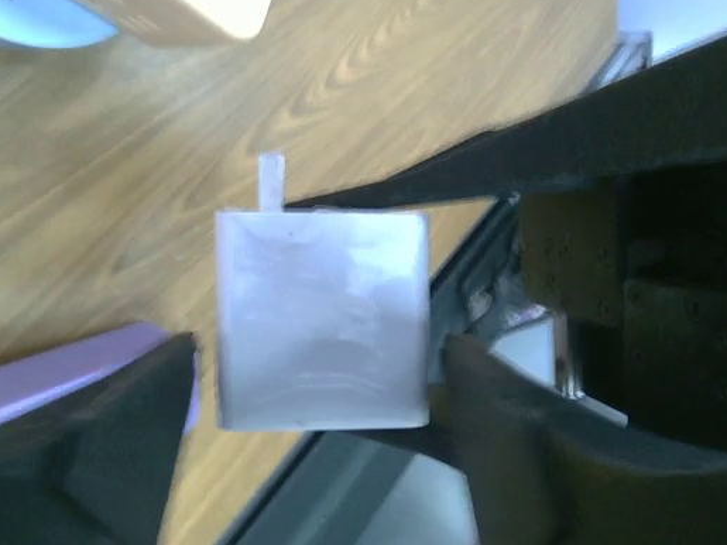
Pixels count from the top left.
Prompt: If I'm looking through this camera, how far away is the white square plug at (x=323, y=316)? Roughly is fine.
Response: 140 millimetres

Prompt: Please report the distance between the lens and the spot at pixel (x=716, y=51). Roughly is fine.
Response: 100 millimetres

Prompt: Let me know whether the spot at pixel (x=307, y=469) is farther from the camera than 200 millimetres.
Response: yes

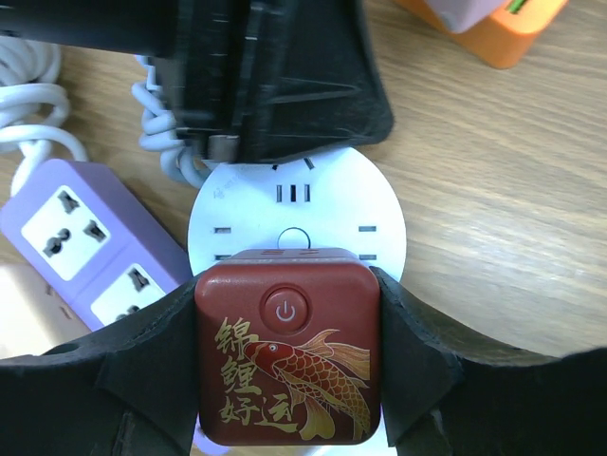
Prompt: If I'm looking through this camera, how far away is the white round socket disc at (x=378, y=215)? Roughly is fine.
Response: 157 millimetres

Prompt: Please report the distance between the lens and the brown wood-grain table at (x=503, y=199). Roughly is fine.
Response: 170 millimetres

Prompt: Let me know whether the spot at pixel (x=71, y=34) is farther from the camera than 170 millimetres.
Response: no

